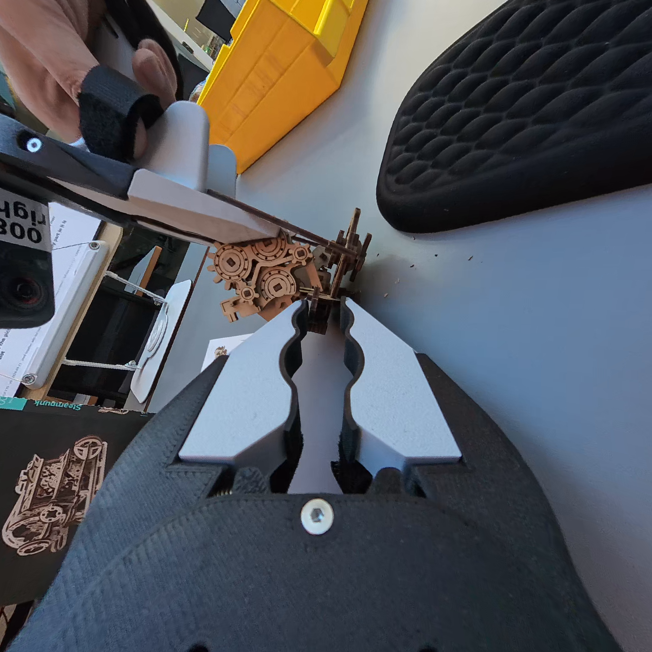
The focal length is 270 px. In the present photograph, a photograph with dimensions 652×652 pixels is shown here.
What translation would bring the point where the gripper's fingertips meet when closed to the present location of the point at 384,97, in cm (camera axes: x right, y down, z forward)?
(5.1, -18.4, 8.5)

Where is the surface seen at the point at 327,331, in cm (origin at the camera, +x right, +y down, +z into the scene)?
(0.1, 0.4, 18.7)

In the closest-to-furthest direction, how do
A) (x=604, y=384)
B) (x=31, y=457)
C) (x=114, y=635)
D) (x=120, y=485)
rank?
(x=114, y=635) < (x=120, y=485) < (x=604, y=384) < (x=31, y=457)

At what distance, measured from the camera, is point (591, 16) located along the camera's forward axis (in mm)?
111

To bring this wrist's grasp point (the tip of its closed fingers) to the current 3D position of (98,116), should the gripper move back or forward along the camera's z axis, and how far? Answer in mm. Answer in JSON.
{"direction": "back", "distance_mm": 37}

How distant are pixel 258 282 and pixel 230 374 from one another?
69mm

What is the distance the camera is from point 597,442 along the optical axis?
0.082 metres

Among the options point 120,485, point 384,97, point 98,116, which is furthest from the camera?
point 384,97

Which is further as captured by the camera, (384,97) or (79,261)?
(79,261)

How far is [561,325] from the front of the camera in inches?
3.85

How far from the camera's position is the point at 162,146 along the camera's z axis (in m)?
0.130

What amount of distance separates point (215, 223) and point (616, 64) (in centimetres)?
16.4

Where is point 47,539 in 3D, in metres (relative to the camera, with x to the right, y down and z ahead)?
(-0.304, 0.233, 0.298)

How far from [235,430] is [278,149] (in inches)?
17.21

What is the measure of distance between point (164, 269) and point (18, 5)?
5.050 m

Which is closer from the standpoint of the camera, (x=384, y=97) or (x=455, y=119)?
(x=455, y=119)

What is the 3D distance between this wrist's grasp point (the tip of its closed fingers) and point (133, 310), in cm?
139.6

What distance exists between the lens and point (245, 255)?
140 millimetres

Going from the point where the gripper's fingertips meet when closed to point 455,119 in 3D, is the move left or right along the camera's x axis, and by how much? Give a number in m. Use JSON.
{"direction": "right", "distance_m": 0.069}

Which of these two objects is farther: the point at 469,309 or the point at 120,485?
the point at 469,309

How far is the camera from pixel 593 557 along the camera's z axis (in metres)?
0.075

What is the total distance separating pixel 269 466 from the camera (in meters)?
0.072

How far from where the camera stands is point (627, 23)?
100 mm

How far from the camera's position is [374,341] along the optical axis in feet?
0.331

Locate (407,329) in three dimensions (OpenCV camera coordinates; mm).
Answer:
(42, 2, 143)

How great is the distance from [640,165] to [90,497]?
1.695 feet

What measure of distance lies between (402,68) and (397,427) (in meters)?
0.297
